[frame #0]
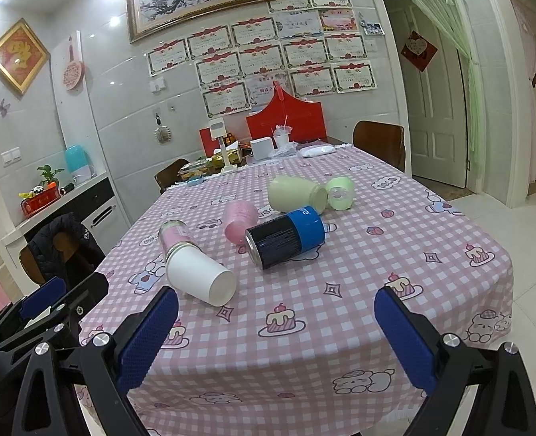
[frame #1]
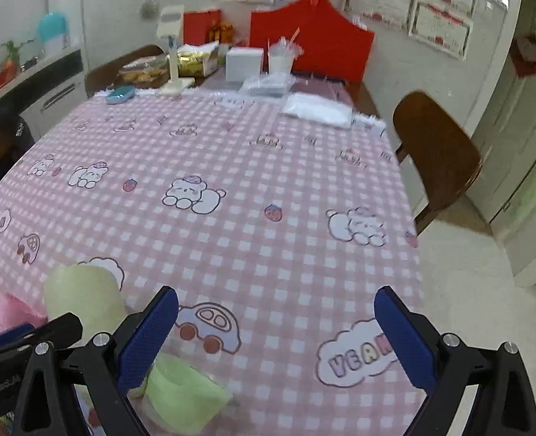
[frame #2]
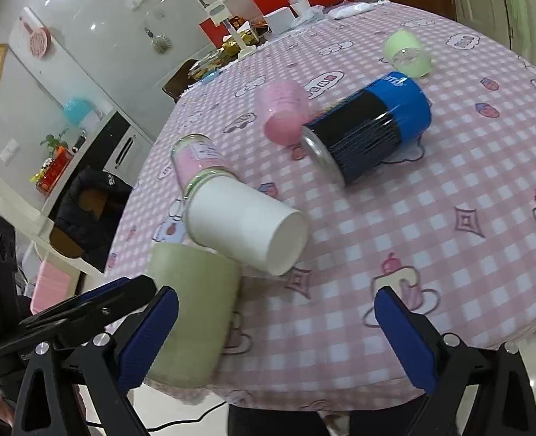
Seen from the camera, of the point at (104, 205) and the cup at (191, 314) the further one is the point at (104, 205).
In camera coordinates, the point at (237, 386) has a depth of 16.6 cm.
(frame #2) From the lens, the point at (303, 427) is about 28.7 cm away.
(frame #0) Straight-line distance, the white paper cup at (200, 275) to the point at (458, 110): 245.5 cm.
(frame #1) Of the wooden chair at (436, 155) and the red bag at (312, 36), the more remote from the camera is the red bag.
